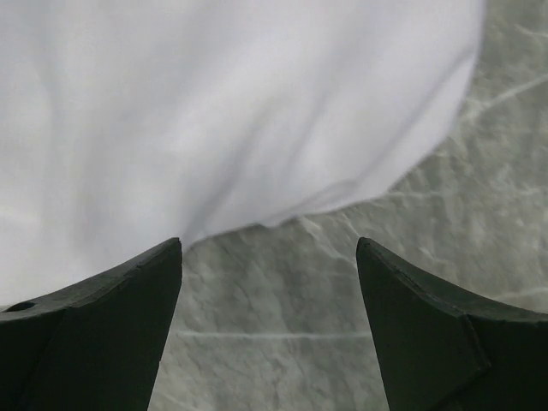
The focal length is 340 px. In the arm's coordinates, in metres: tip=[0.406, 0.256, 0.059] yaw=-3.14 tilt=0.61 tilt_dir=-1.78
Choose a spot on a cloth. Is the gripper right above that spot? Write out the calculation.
Cloth: at (193, 120)
Going straight down, the gripper lands at: (264, 228)
Gap right in the picture ≈ -0.031 m
Gap up in the picture ≈ 0.053 m
Picture right, in the arm's axes = (cos(yaw), sin(yaw)) = (cos(-3.14), sin(-3.14)) = (-1.000, -0.002)
Picture up, in the arm's axes = (-sin(yaw), cos(yaw)) = (0.002, -1.000)
Move = gap right · picture right + gap up · picture up = -0.031 · (-1.000, -0.002) + 0.053 · (0.002, -1.000) = (0.031, -0.053) m
Target = tip + move = (0.406, 0.256) + (0.031, -0.053) = (0.437, 0.203) m
Length of the move = √(0.031² + (-0.053)²) = 0.061 m
Lined up (within 0.02 m)? 0.061 ≥ 0.02, so no
